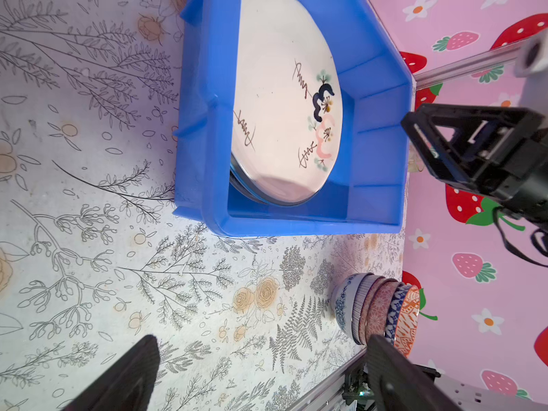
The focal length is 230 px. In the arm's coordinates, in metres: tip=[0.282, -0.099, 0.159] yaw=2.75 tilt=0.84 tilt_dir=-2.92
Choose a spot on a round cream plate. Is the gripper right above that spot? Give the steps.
Round cream plate: pixel (288, 99)
Where the gripper would land: (146, 273)
Error right in the picture ≈ 0.146 m
Error up in the picture ≈ 0.175 m
Picture right, in the arm's axes = (cos(yaw), sin(yaw)) = (cos(2.75), sin(2.75)) = (-0.924, 0.382)
Picture up, in the arm's axes = (-sin(yaw), cos(yaw)) = (-0.382, -0.924)
Move = error right × picture right + error up × picture up = 0.146 × (-0.924, 0.382) + 0.175 × (-0.382, -0.924) = (-0.202, -0.106) m
Target = tip + move = (0.282, -0.099) + (-0.202, -0.106) = (0.080, -0.205) m
Distance to move = √((-0.202)² + (-0.106)²) = 0.228 m
Lined up (within 0.02 m)? 0.228 ≥ 0.02, so no
